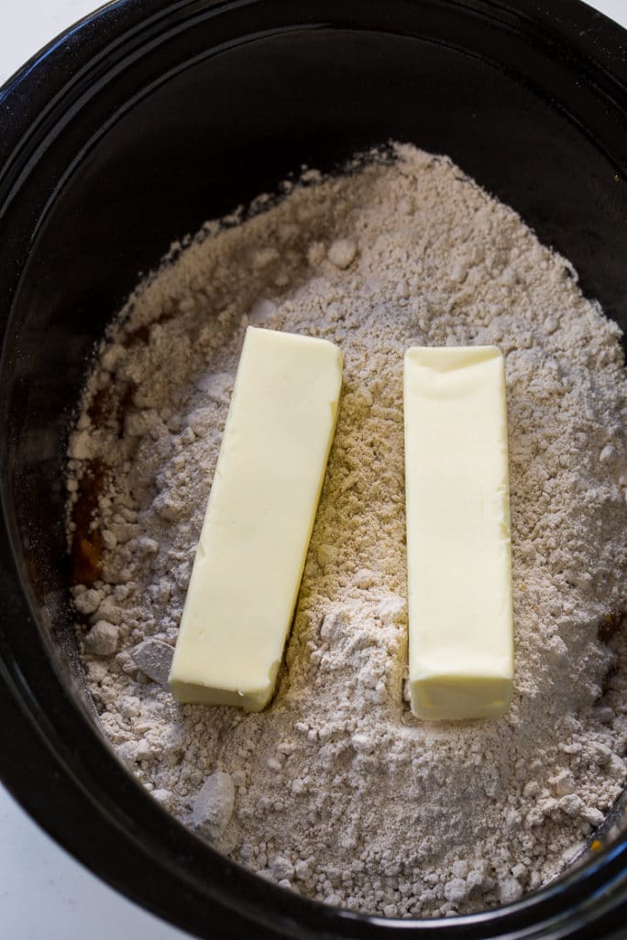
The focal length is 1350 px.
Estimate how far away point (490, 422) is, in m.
0.444
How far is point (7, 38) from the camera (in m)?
0.526
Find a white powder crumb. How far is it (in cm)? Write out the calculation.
Pixel: (214, 804)
Edges: (209, 836), (220, 770)
Span in pixels = √((220 − 209)² + (836 − 770)²) = 67 px
True span ≈ 2.0 cm
Distance = focal length × true span / span in pixels = 1350 × 2.0 / 67 = 40.3 cm
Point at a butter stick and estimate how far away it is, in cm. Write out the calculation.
Pixel: (257, 519)
Edges: (217, 702), (299, 335)
Span in pixels = √((299 − 217)² + (702 − 335)²) = 376 px
True span ≈ 12.1 cm
Distance = focal length × true span / span in pixels = 1350 × 12.1 / 376 = 43.4 cm
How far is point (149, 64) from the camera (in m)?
0.451
